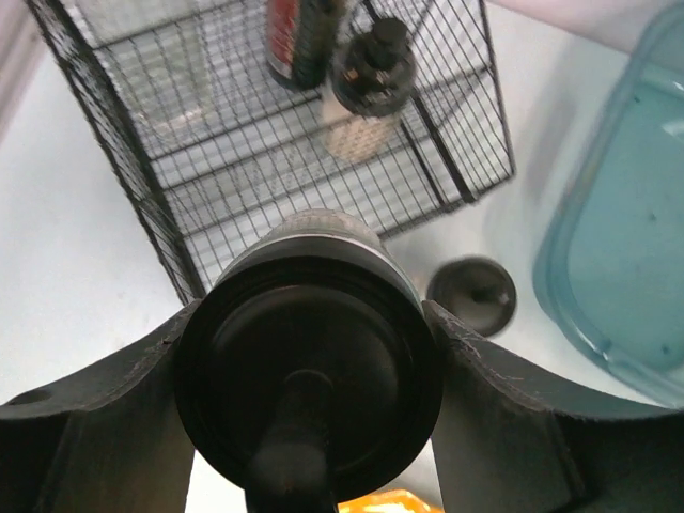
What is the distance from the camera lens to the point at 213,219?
0.420m

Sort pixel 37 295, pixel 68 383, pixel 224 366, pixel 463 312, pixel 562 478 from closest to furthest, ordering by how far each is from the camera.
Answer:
1. pixel 562 478
2. pixel 68 383
3. pixel 224 366
4. pixel 463 312
5. pixel 37 295

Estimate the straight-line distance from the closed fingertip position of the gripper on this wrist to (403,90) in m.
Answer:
0.220

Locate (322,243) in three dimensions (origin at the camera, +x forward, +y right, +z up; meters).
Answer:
(0.116, -0.005, 0.003)

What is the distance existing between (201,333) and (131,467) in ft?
0.112

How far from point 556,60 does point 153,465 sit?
0.562 m

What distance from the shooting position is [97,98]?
0.277 m

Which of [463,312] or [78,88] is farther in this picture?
[463,312]

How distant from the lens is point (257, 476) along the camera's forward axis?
0.067 metres

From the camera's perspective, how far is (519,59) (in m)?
0.503

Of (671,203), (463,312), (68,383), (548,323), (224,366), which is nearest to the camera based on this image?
(68,383)

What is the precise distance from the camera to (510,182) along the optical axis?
47.7 centimetres

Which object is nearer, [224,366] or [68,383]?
[68,383]

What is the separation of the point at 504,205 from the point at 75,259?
41.4cm

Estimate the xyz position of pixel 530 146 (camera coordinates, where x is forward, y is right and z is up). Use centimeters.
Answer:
(48.8, 19.7, 11.5)

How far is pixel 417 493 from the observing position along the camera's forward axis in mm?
413

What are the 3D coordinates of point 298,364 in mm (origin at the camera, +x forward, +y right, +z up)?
(106, -10, -25)

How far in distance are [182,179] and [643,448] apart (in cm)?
41.8

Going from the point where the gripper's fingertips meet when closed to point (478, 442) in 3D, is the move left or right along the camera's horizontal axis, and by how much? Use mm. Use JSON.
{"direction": "right", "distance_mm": 35}

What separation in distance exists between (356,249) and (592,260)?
43.6cm

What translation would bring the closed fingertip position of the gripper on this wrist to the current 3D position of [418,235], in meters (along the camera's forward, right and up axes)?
(0.304, 0.082, 0.040)

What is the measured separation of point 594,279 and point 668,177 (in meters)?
0.147

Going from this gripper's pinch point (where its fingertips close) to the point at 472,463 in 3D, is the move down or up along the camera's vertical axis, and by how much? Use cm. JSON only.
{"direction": "down", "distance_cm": 2.4}

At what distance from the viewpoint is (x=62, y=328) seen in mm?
390

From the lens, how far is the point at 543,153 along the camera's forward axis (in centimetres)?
48.9

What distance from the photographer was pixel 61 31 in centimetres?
26.7

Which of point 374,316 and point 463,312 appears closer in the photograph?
point 374,316
